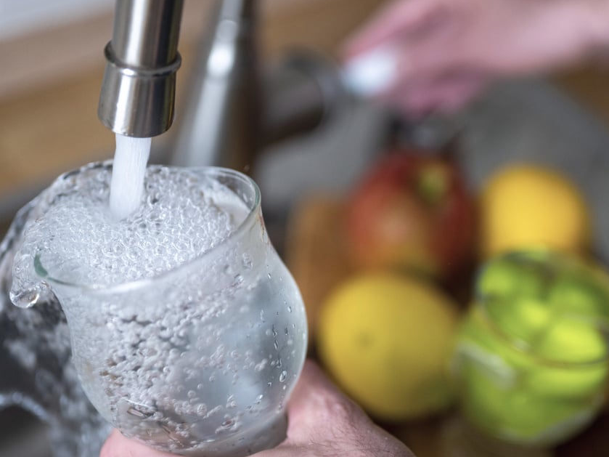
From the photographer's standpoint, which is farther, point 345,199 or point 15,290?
point 345,199

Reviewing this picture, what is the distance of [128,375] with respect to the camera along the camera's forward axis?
0.22 metres

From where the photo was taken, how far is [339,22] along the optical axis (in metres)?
0.78

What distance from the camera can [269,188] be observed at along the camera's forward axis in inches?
26.2

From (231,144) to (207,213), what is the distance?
0.24m

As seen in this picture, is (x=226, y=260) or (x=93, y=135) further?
(x=93, y=135)

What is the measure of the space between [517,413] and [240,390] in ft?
0.74

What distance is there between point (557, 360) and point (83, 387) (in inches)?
9.5

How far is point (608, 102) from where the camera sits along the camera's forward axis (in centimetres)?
73

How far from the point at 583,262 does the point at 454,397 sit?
0.12 meters

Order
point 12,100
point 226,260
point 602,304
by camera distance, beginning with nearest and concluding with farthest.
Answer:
point 226,260 < point 602,304 < point 12,100

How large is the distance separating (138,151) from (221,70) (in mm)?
234

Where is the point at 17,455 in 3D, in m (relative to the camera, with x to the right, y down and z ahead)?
(-0.19, 0.15, 0.47)

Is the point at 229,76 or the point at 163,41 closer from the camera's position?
the point at 163,41

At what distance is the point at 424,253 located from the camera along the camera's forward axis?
0.53m

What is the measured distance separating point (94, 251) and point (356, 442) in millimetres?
103

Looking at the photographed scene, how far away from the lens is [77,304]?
21 centimetres

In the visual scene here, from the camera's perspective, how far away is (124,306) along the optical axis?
204 mm

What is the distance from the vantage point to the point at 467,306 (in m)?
0.52

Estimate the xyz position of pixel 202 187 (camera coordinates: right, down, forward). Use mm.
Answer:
(-35, -14, 248)

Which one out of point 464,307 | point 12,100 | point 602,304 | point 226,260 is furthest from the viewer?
point 12,100

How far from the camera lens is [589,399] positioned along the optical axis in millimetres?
395

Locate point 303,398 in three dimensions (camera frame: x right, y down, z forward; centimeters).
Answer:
(0, 6, 26)
